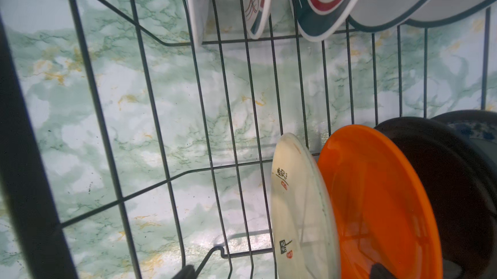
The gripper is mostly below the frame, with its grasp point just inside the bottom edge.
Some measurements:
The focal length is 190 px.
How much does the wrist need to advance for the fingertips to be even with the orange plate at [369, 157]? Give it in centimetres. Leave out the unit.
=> 7
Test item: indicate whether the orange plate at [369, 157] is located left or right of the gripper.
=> right
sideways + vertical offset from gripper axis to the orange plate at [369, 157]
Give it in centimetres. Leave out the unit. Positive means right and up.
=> [7, 3]
